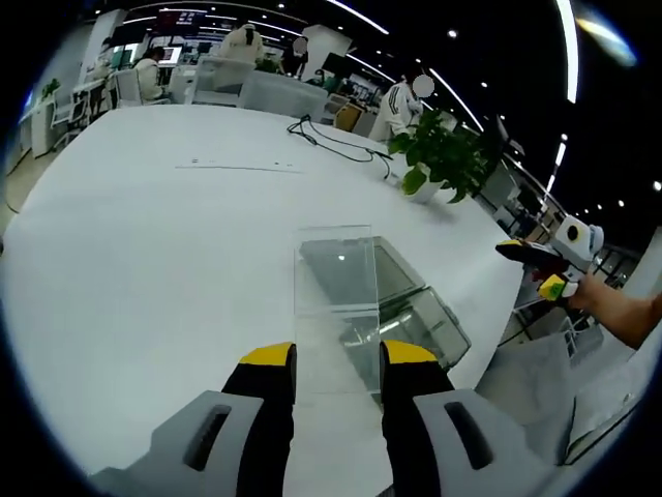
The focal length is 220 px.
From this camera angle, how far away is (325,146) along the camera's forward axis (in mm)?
735

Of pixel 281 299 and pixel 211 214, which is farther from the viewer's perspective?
pixel 211 214

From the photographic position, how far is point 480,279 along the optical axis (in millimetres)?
513

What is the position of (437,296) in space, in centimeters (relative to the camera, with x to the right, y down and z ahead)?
(15.0, 7.3, 29.2)

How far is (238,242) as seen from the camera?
0.271 metres

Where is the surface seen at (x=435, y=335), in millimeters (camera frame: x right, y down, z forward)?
(153, 135, 287)

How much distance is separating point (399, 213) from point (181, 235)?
500 mm

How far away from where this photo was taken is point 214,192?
319mm

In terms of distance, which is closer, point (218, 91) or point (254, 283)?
point (254, 283)

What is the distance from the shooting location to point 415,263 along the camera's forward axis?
0.416m

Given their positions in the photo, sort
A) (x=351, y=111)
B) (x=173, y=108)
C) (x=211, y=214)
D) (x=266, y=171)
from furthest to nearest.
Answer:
1. (x=351, y=111)
2. (x=173, y=108)
3. (x=266, y=171)
4. (x=211, y=214)

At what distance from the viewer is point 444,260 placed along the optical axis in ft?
1.592

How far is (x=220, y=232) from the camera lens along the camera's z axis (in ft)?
0.880

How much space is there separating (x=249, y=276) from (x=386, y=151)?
1104 mm

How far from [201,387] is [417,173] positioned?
691 millimetres

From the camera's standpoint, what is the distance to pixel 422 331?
290mm

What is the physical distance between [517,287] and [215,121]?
1282mm

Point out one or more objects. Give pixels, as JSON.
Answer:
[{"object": "clear divider", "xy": [333, 285]}]
